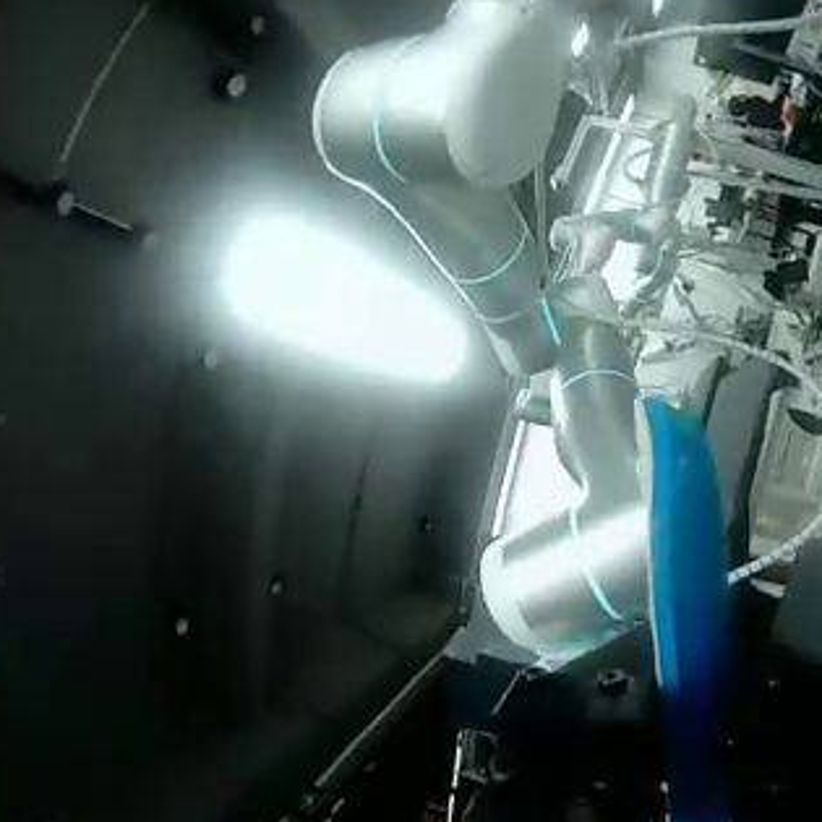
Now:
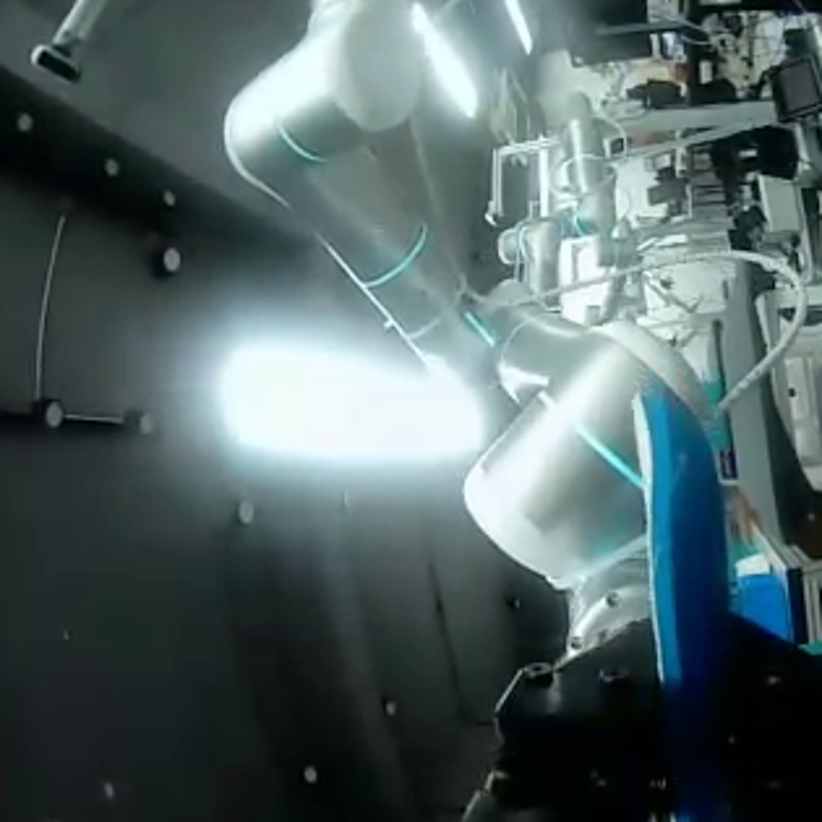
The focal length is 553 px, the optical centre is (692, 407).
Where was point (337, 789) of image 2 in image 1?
[203, 649]
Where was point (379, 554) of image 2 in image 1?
[321, 440]
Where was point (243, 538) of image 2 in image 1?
[200, 382]
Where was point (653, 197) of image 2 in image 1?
[710, 209]
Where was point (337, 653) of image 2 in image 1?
[248, 521]
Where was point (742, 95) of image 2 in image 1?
out of view
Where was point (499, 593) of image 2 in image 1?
[416, 511]
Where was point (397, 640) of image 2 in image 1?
[307, 526]
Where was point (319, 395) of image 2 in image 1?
[323, 274]
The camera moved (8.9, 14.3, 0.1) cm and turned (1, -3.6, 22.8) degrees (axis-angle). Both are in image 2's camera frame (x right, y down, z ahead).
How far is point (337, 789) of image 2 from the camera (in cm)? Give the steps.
Match in image 1: (203, 649)
Lens distortion: too large to triangulate
Depth ≈ 164.7 cm
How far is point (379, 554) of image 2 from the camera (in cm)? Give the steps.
Match in image 1: (321, 440)
Lens distortion: too large to triangulate
Depth ≈ 247.1 cm
